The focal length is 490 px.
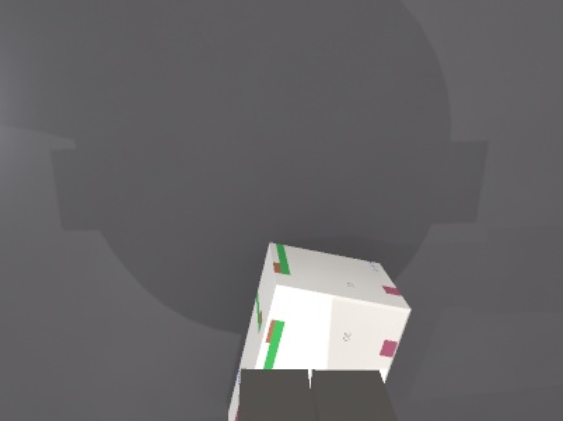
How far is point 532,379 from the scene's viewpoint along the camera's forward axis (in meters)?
0.174

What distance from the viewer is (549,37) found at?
0.140m

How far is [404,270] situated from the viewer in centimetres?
15.8

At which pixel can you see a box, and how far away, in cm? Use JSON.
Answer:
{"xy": [320, 319], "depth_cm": 12.5}

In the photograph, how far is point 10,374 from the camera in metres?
0.158

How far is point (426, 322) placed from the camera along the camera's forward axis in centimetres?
16.4

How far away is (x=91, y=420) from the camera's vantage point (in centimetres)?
16.6

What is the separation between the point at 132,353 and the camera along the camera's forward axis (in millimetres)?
159

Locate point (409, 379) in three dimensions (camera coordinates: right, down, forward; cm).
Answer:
(4.4, 5.9, 17.0)

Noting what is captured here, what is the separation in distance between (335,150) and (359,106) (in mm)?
14

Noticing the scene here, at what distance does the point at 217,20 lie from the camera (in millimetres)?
132

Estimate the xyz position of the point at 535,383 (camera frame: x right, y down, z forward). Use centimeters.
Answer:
(8.9, 6.1, 17.5)
